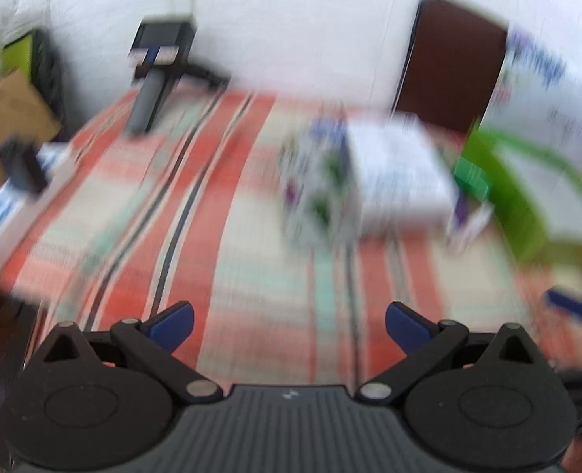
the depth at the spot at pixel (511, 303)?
24.5cm.
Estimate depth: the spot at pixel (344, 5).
35.6cm.
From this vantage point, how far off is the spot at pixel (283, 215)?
28.7cm.
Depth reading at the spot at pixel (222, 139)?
36.3cm.
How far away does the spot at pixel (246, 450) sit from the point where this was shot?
4.3cm.
